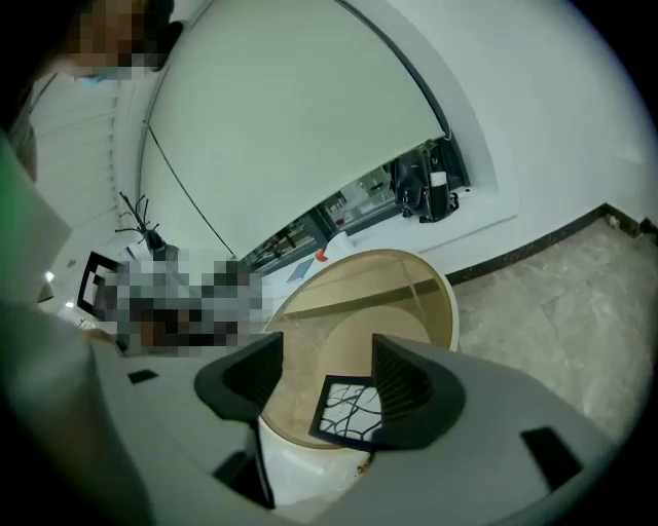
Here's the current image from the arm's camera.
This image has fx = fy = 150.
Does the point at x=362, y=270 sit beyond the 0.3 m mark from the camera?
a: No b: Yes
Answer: b
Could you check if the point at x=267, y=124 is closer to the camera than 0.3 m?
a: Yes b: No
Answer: b
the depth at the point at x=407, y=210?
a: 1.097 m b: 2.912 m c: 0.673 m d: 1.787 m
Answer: c
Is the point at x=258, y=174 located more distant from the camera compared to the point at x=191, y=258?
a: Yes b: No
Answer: b
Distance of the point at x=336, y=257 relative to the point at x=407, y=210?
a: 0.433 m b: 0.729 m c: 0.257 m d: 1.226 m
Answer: a
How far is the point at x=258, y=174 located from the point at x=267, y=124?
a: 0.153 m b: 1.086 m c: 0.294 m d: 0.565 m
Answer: c
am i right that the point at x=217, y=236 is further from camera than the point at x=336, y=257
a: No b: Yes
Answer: b
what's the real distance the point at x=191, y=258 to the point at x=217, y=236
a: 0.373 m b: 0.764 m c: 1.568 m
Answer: b
